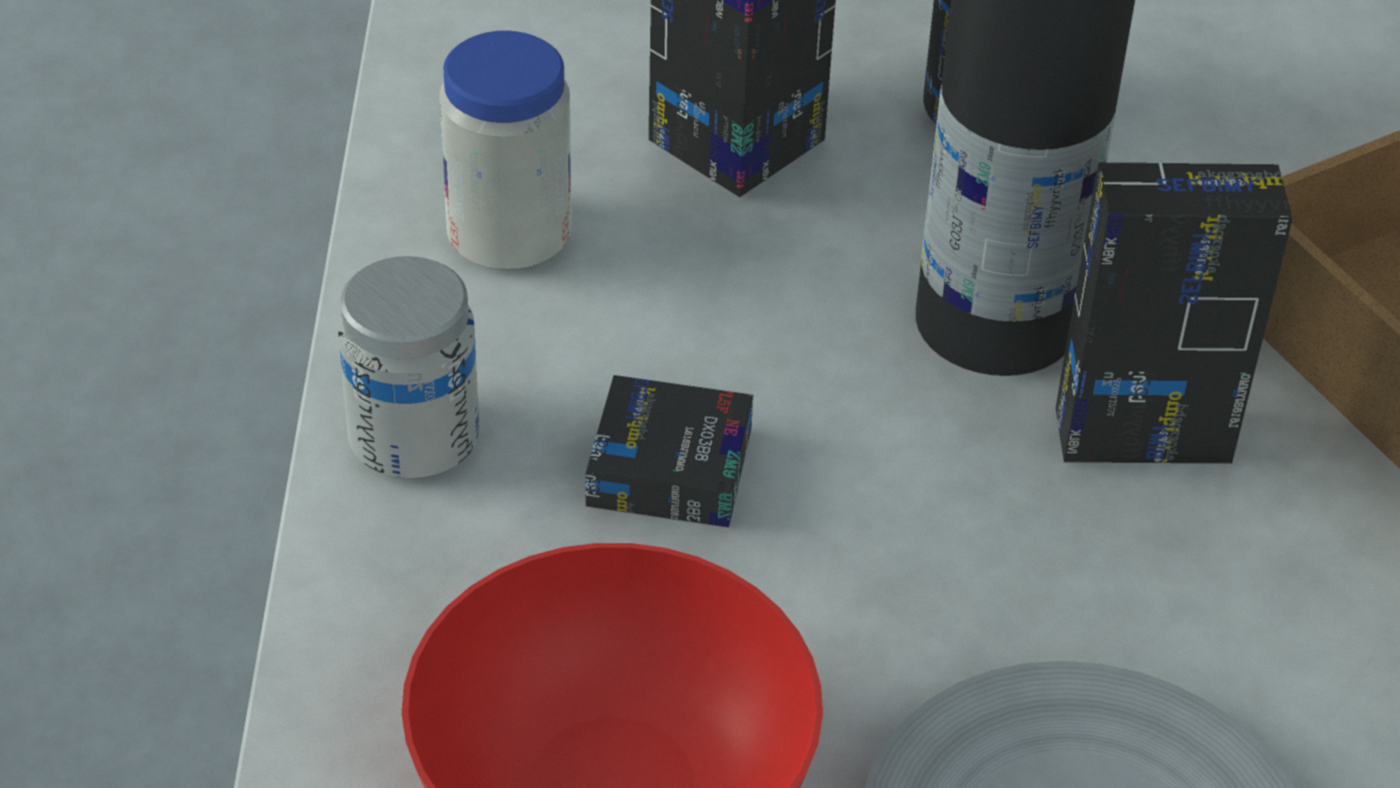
The depth of the jar at column 408, row 367 is 1.3 m.
The vector from the box at column 1170, row 310 to the jar at column 408, row 367 has a length of 0.4 m.
From the lens, the box at column 1170, row 310 is about 1.3 m away.
Measured from the camera, the surface at column 620, row 482 is 1.3 m away.
The surface at column 1338, row 365 is at a depth of 1.4 m.
The estimated depth of the surface at column 1194, row 297 from the camera is 1.3 m.
